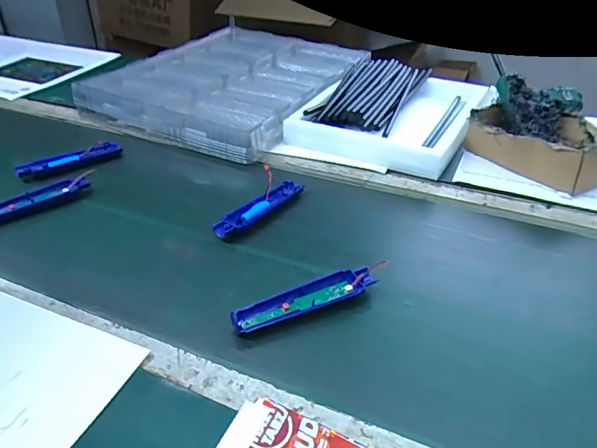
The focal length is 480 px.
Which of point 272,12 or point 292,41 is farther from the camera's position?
point 272,12

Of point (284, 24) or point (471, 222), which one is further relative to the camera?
point (284, 24)

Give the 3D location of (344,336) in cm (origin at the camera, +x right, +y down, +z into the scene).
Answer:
(5.3, 12.9, 54.8)

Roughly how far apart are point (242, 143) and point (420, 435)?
51.2cm

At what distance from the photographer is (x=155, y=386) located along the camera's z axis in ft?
1.477

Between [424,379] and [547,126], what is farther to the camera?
[547,126]

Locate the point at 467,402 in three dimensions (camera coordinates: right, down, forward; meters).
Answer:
(0.200, 0.211, 0.572)

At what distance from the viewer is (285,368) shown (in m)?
0.523

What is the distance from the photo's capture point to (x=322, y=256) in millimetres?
653

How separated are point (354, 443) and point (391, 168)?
50.1 cm

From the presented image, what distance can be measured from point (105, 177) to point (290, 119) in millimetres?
340

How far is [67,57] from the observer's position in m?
1.319

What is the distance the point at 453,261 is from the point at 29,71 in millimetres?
1195

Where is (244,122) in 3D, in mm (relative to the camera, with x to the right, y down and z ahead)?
(-97, -183, 865)

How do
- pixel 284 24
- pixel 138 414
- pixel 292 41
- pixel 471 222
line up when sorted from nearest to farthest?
pixel 138 414 → pixel 471 222 → pixel 292 41 → pixel 284 24

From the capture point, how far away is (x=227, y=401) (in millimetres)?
440

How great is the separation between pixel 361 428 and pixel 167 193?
1.655ft

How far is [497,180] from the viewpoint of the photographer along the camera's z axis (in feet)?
2.549

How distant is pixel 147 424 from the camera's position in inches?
16.44

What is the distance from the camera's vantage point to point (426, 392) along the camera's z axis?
1.847 ft

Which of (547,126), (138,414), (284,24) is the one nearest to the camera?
(138,414)

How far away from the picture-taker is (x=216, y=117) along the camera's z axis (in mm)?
886

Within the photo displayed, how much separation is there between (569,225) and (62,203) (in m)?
0.737
